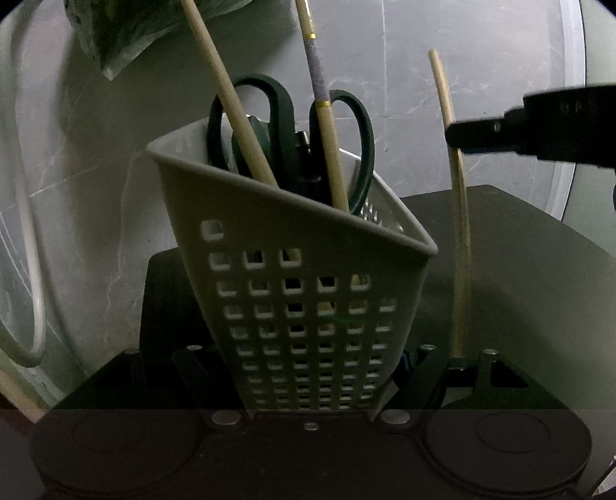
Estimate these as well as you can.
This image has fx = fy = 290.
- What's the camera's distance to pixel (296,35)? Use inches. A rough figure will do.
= 11
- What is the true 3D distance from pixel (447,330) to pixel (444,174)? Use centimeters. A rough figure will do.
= 38
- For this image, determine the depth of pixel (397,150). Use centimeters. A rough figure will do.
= 43
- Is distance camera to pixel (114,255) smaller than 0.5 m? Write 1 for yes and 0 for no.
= 1
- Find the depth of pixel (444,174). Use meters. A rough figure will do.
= 0.50
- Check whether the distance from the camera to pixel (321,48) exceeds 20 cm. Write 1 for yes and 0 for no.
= 1
